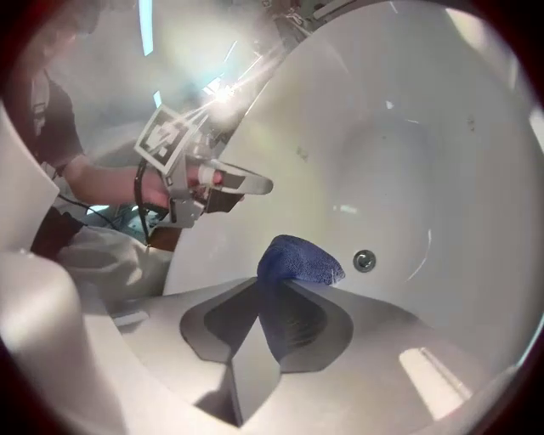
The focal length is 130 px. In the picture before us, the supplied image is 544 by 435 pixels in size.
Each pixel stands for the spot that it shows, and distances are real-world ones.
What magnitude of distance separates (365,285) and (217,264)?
15.78 inches

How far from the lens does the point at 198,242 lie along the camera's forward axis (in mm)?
255

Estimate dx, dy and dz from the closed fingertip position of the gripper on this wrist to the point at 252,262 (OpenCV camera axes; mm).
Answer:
(-38, 63, 202)

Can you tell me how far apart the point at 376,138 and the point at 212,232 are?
29.76 inches

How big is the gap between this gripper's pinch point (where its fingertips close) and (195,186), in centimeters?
14.6

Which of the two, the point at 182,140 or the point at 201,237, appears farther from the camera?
the point at 201,237

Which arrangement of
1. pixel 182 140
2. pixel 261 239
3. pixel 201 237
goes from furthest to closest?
1. pixel 261 239
2. pixel 201 237
3. pixel 182 140

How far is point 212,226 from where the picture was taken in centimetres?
28.5

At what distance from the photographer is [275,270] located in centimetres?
10.5

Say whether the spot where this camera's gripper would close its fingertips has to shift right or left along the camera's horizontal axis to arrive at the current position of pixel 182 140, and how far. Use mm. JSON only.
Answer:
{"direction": "left", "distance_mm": 96}

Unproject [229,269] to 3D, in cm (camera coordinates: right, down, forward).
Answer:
(-9.2, 12.4, 27.6)

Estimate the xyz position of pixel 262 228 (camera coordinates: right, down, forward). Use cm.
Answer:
(-2.2, 3.6, 34.7)

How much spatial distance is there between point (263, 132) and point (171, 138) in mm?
329

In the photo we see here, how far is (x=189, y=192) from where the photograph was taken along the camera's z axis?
0.488 feet

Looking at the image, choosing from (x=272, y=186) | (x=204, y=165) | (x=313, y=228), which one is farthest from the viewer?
(x=313, y=228)

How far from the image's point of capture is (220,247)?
279 millimetres

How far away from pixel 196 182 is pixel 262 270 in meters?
0.140

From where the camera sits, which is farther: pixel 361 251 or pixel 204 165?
pixel 361 251

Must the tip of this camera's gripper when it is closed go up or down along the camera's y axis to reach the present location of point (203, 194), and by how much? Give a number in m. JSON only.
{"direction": "up", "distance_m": 0.087}

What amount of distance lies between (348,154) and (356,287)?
0.581 metres

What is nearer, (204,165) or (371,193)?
(204,165)

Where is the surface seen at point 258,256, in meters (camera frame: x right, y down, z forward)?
(-0.029, 0.104, 0.322)

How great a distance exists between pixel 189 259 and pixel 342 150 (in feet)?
2.541

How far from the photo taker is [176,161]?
12.3cm

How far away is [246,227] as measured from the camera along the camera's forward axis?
0.327 metres

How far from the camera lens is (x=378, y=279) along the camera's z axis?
270 mm

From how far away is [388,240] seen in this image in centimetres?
29.2
